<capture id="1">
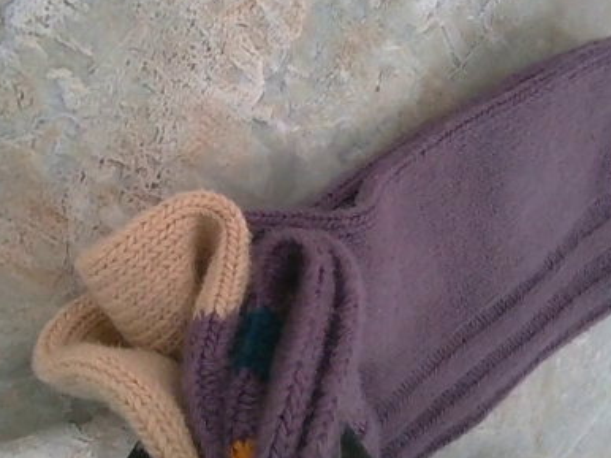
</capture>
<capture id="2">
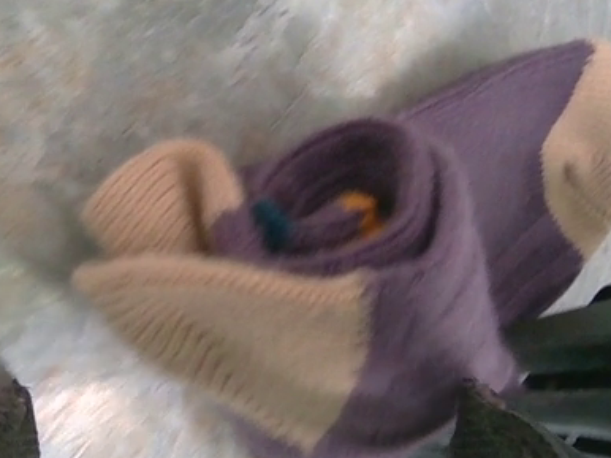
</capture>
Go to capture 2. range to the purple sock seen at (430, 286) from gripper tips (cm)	4
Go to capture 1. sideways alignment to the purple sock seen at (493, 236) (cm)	right: 5
